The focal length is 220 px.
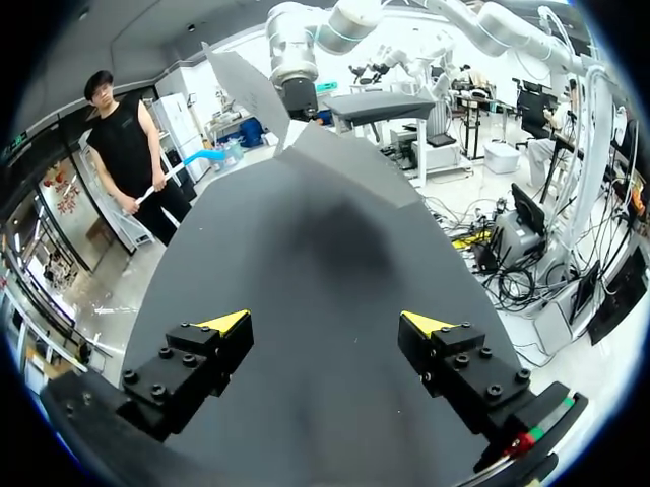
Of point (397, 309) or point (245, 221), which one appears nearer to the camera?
point (397, 309)

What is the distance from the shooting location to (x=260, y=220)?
0.469 m

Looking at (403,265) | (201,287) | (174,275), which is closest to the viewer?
(403,265)

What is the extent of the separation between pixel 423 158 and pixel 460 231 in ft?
2.226

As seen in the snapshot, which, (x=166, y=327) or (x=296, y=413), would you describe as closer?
(x=296, y=413)

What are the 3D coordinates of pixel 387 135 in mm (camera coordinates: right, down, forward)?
(716, -1219, 2265)

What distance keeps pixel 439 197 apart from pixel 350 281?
1.617 metres

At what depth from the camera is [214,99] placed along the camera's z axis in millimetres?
3649

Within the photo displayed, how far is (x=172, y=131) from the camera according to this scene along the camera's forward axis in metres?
2.748

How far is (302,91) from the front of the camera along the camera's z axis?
0.337 meters

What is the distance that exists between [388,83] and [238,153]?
3.206 metres

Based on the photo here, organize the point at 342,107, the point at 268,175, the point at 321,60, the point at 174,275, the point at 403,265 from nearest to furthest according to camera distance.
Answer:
1. the point at 403,265
2. the point at 174,275
3. the point at 268,175
4. the point at 342,107
5. the point at 321,60

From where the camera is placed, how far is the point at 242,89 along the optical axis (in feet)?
0.725

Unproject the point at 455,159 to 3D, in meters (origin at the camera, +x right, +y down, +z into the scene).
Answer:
(1.208, -0.738, 1.659)

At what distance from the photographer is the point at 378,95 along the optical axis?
61.74 inches

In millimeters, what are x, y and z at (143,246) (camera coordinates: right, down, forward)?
(-2697, 116, 2301)

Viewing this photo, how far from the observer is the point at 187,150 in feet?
10.457

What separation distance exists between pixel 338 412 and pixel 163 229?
4.617ft

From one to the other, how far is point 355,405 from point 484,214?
1.675m

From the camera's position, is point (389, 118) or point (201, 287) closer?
point (201, 287)

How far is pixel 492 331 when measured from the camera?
0.610ft

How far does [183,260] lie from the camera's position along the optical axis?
1.447 feet

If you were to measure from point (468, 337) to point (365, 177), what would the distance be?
161 millimetres
